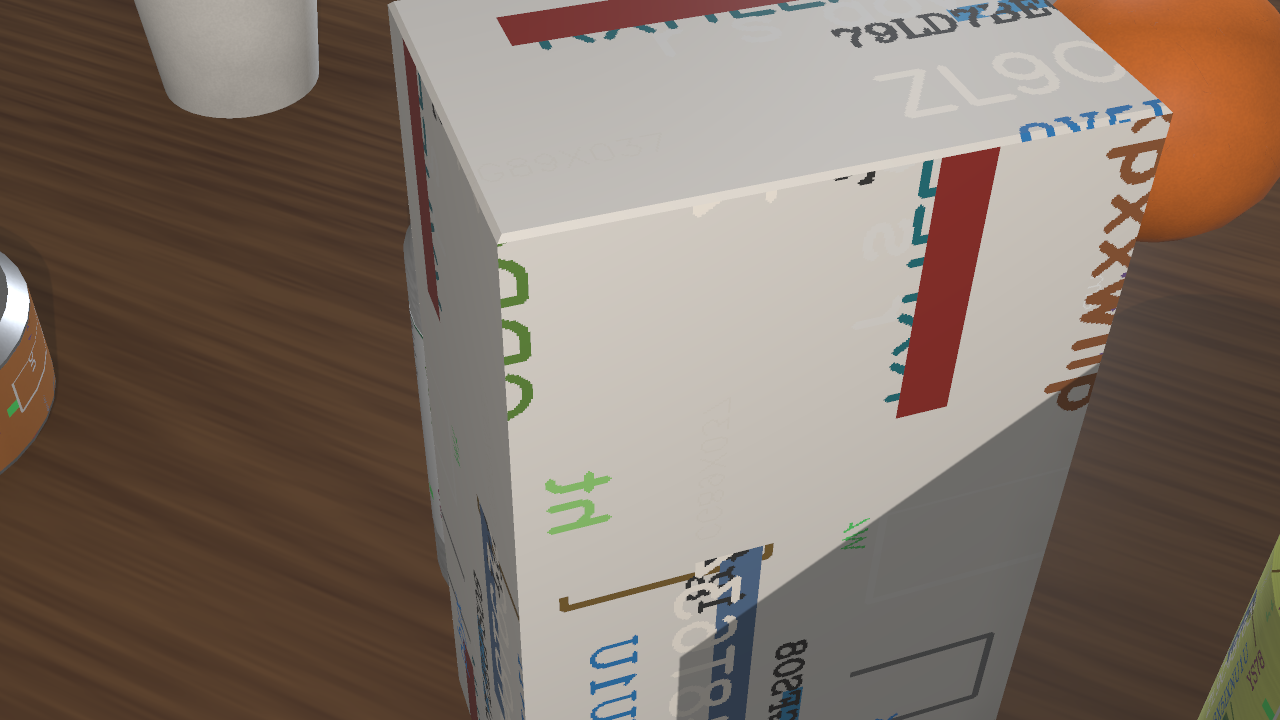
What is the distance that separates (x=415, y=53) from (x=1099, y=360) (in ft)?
0.367

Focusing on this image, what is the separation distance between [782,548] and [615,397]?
4.9cm

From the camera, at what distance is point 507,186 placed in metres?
0.184

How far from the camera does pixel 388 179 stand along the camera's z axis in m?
0.468

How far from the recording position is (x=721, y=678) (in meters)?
0.250

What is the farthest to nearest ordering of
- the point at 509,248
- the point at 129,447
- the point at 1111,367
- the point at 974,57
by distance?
1. the point at 1111,367
2. the point at 129,447
3. the point at 974,57
4. the point at 509,248

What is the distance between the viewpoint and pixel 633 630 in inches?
9.19

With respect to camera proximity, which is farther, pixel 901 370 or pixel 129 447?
pixel 129 447

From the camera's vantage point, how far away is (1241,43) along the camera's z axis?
0.400 metres

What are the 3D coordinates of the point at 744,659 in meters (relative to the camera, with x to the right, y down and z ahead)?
(0.017, 0.050, 0.249)

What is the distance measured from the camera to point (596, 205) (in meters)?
0.181

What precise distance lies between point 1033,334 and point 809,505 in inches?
1.65

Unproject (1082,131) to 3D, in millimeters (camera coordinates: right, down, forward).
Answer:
(58, -30, 197)

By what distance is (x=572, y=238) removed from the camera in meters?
0.179

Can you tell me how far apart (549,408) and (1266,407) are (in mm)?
267

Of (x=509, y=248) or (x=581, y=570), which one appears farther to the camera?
(x=581, y=570)

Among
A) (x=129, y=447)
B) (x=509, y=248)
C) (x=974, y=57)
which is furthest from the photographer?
(x=129, y=447)

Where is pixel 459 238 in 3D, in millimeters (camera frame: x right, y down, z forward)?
(-24, -16, 201)

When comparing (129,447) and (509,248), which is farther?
(129,447)

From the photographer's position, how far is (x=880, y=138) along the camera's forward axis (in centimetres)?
19.3

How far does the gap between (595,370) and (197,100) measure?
33.7 centimetres

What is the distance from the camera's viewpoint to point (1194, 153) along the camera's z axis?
40.2cm

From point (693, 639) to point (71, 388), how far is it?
0.224 metres
